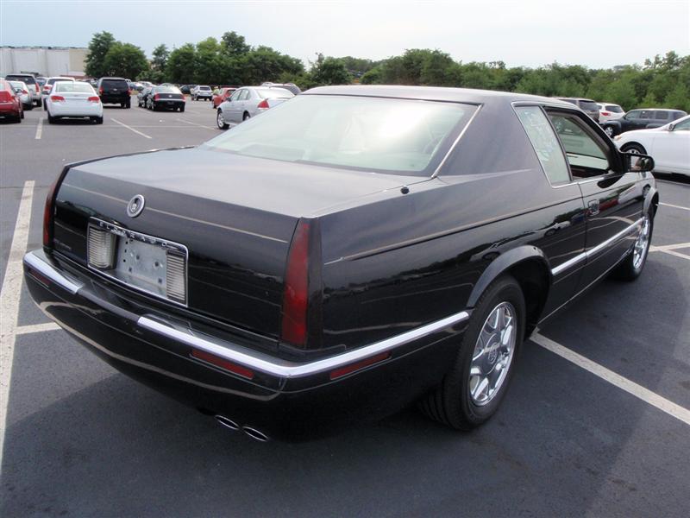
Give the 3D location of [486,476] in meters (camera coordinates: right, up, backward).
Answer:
(0.61, -0.94, -2.55)

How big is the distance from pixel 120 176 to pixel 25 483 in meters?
1.32

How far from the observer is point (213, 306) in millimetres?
2170

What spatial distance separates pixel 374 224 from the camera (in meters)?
2.14

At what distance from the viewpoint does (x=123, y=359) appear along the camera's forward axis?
235cm

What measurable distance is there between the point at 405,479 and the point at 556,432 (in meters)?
0.88

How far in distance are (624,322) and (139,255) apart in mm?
3589

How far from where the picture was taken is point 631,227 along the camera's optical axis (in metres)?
4.53

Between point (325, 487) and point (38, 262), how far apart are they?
1701 mm

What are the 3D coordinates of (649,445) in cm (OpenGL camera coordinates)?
(147, -90, -284)

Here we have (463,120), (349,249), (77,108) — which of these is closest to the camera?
(349,249)

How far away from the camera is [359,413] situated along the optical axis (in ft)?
7.16

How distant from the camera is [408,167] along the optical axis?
2719 millimetres

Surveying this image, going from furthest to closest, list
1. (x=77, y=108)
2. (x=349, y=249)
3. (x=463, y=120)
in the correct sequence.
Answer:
(x=77, y=108), (x=463, y=120), (x=349, y=249)

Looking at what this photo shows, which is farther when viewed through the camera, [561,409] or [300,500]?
[561,409]

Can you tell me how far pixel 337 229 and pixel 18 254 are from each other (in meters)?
4.32

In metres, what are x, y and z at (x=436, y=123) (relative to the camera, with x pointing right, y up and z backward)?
(0.46, 0.68, -2.96)

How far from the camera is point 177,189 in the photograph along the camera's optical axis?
2.35m

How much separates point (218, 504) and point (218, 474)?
0.63ft

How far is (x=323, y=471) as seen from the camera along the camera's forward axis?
2.54 m

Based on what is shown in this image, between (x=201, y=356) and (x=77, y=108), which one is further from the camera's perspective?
(x=77, y=108)

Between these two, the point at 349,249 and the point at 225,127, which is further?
the point at 225,127

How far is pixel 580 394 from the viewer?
331cm
